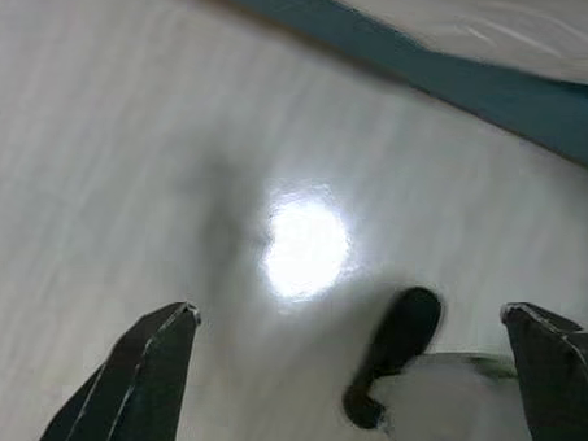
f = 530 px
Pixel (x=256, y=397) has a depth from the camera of 0.631m.
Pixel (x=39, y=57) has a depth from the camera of 0.640m.
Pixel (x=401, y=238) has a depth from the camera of 0.637m.
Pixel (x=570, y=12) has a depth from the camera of 0.320m.
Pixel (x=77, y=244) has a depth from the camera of 0.632m.
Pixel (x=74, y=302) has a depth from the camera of 0.630m.
